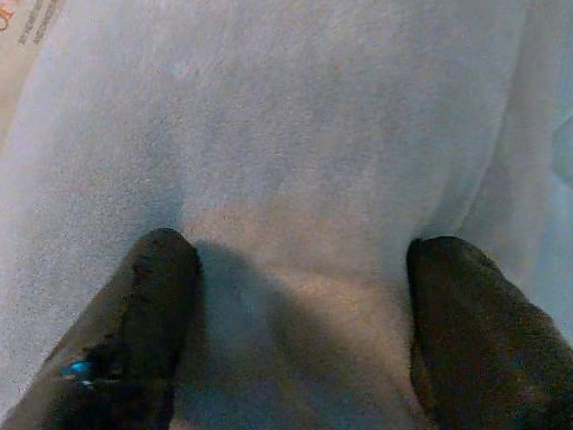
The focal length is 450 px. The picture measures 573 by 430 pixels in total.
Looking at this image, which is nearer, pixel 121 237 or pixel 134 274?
pixel 134 274

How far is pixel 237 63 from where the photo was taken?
101mm

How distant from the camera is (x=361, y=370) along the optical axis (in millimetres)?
85

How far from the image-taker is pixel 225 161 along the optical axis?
0.328ft

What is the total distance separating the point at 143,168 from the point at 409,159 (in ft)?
0.195

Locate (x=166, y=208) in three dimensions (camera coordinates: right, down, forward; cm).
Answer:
(-2.8, -0.1, 10.4)

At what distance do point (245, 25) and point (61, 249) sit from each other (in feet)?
0.223

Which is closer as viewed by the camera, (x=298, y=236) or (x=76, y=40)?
(x=298, y=236)

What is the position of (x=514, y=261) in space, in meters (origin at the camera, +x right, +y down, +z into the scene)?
(0.056, 0.012, 0.114)

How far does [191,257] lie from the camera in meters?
0.094

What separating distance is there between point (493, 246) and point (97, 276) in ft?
0.310

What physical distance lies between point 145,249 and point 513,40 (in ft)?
0.295

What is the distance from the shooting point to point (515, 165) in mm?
106

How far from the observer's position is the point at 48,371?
0.061m

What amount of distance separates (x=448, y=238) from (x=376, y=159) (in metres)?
0.021

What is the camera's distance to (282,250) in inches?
3.72

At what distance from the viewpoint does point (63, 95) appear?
0.382ft

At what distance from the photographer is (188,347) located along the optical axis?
0.089 meters

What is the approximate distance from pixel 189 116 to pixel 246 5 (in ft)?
0.096

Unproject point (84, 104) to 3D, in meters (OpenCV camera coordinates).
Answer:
(-0.052, -0.028, 0.112)

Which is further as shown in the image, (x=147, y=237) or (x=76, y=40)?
(x=76, y=40)
